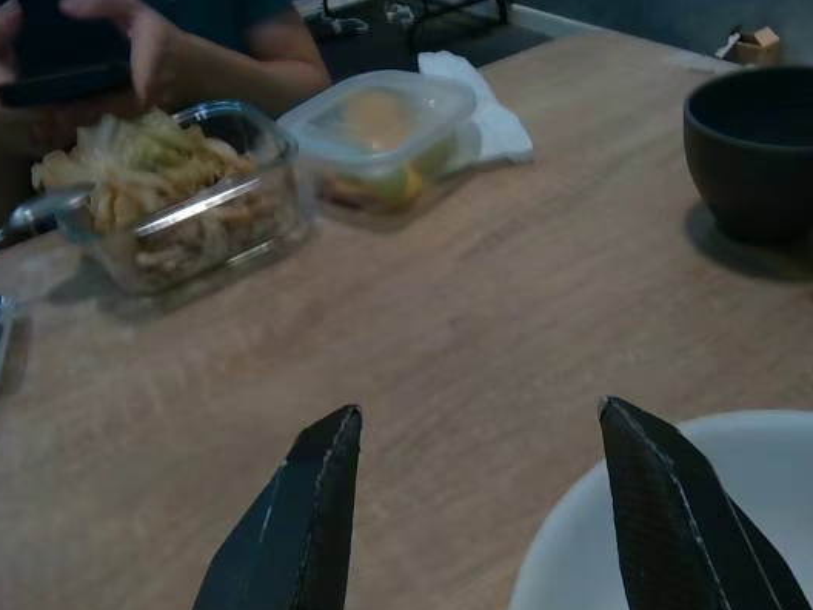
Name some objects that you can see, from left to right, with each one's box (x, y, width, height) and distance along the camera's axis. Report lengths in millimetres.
1. glass food container: [14, 102, 299, 192]; 391 mm
2. container lid: [280, 71, 196, 100]; 439 mm
3. clear plastic container: [280, 71, 199, 145]; 409 mm
4. white paper napkin: [419, 51, 114, 112]; 445 mm

